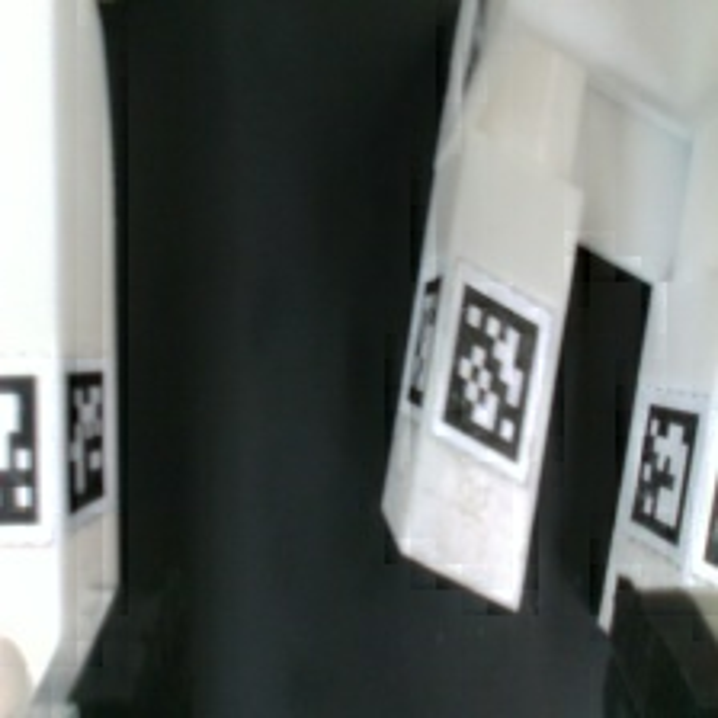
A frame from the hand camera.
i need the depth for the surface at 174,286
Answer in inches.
5.9 in

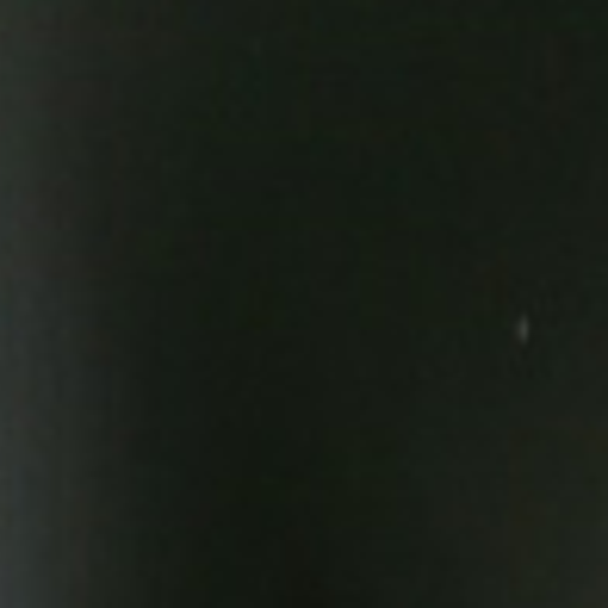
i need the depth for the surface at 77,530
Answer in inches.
7.0 in

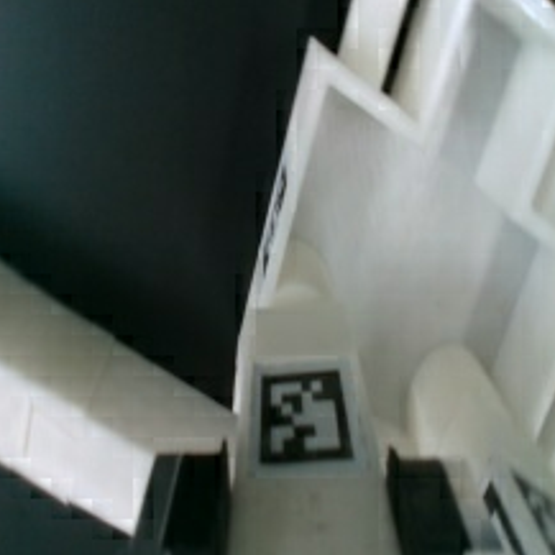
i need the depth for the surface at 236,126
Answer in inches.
5.7 in

